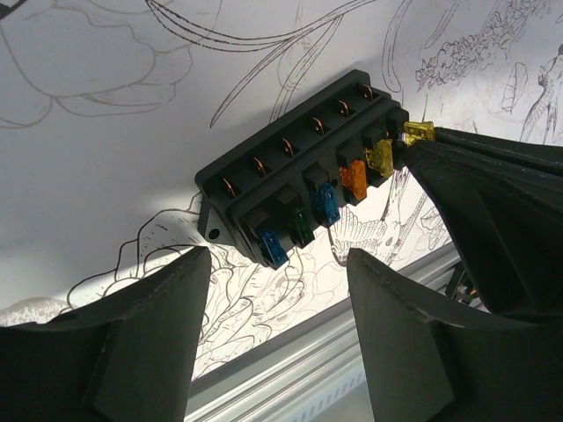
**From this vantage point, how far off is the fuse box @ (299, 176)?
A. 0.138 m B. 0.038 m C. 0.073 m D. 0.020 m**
A

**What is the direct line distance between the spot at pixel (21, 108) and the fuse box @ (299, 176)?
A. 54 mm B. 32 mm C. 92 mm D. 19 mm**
C

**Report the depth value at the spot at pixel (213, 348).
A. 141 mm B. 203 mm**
B

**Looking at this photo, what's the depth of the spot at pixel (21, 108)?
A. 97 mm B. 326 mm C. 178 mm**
A

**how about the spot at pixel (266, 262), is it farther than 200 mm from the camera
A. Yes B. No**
B

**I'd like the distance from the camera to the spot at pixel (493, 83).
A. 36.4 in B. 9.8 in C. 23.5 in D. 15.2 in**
B

